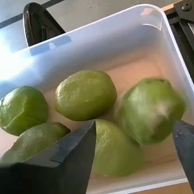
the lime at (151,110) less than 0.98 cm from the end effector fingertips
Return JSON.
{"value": false}

